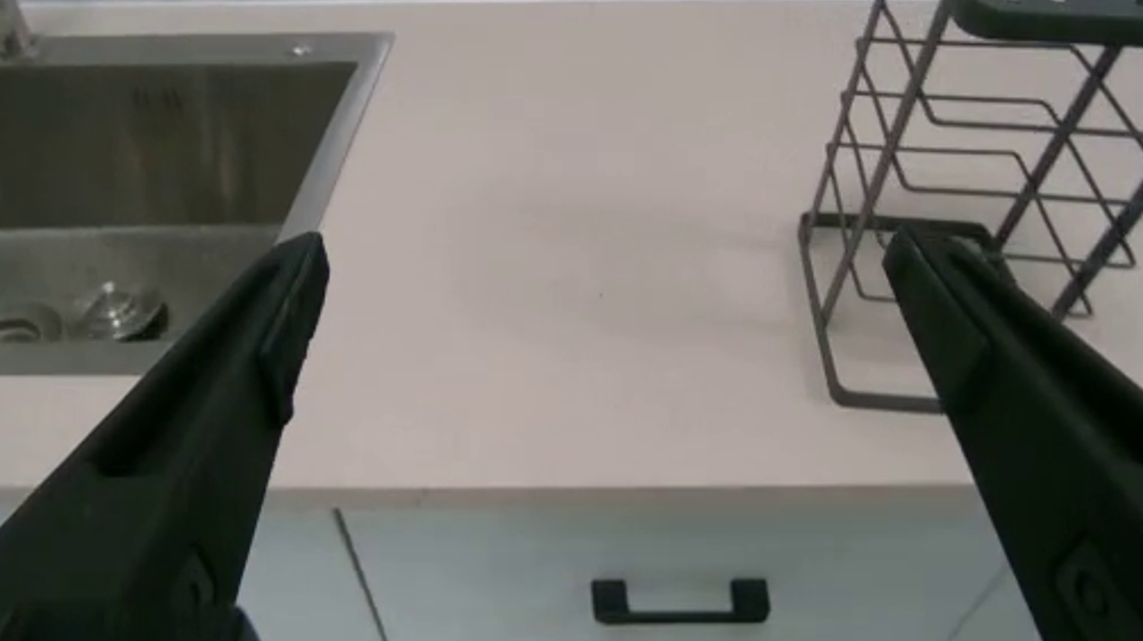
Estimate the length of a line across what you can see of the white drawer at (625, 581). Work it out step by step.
True size ~ 33.7 cm
Endpoints: (372, 585), (990, 576)
Apparent size = sqrt((990 - 372)**2 + (585 - 576)**2) = 618 px
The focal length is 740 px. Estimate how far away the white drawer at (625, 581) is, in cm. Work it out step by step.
Distance from the camera = focal length * true size / apparent size = 740 * 33.7 / 618 = 40.4 cm
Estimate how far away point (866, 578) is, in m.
0.398
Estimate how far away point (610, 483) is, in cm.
33.5
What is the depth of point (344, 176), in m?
0.523
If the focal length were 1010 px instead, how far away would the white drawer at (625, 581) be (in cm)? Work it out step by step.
Distance from the camera = focal length * true size / apparent size = 1010 * 33.7 / 618 = 55.1 cm
